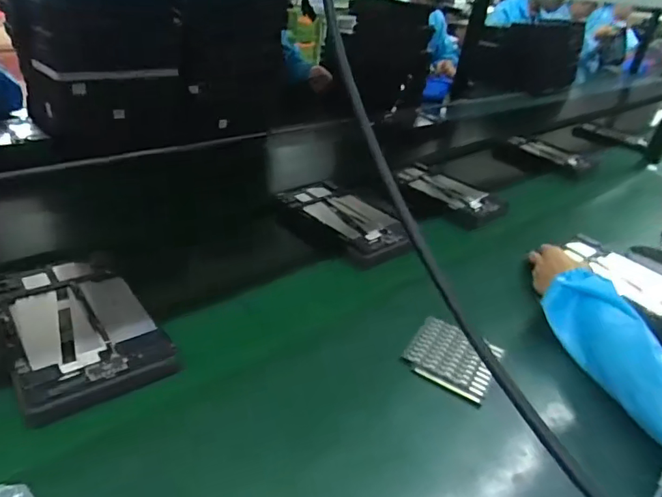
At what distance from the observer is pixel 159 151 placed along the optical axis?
117.8cm

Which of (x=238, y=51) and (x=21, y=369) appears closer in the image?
(x=21, y=369)

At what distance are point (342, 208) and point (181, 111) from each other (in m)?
0.49

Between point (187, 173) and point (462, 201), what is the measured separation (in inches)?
27.03

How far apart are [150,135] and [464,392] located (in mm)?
901

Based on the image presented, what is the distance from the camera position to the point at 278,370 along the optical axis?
555 millimetres

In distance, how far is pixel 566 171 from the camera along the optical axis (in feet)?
4.48

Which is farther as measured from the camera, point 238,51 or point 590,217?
point 590,217

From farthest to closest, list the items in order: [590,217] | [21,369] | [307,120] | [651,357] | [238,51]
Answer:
1. [307,120]
2. [590,217]
3. [238,51]
4. [651,357]
5. [21,369]

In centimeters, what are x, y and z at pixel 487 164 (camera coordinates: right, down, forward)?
(47.1, -25.4, 150.6)

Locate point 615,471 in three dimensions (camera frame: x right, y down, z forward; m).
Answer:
(0.301, 0.236, 0.531)

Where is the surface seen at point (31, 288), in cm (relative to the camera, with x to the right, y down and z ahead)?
(-38.2, 5.1, 61.4)

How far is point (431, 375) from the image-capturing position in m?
0.60

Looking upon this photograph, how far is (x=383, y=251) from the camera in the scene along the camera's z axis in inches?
32.02

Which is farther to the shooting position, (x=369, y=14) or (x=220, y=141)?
(x=369, y=14)

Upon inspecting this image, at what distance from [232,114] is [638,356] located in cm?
98.4

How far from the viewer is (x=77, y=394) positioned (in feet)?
1.57

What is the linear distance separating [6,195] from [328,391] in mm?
1003

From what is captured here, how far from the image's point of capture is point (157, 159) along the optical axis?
1.21 metres

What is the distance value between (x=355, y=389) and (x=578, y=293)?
1.141ft

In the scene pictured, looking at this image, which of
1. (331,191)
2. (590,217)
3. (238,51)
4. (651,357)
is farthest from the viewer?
(590,217)

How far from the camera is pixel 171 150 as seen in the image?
3.913 feet

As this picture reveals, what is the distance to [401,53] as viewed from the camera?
6.164 feet
